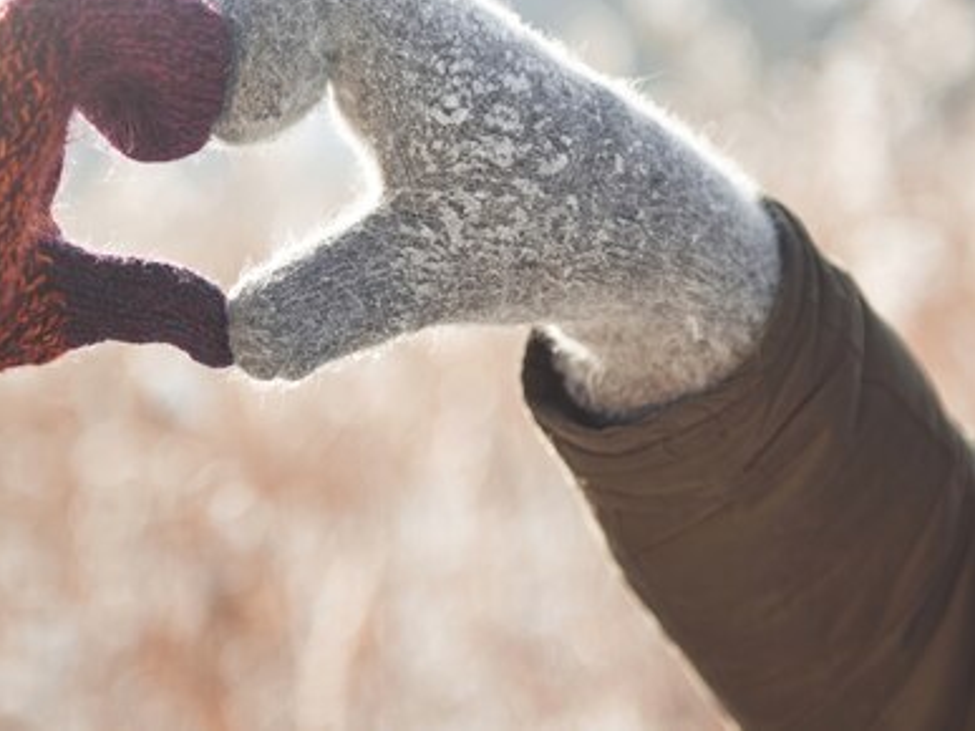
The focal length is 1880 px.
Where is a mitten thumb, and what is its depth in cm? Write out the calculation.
Pixel: (341, 296)
Endpoints: (233, 341), (439, 253)
Apparent size = sqrt((439 - 233)^2 + (341 - 253)^2) = 224 px
True size: about 7.3 cm
Distance = focal length * true size / apparent size = 1880 * 7.3 / 224 = 61.3 cm
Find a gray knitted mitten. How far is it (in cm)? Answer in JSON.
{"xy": [479, 180], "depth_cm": 61.5}
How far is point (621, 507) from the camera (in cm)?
70.2
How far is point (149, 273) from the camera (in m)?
0.62
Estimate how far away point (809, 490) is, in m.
0.69
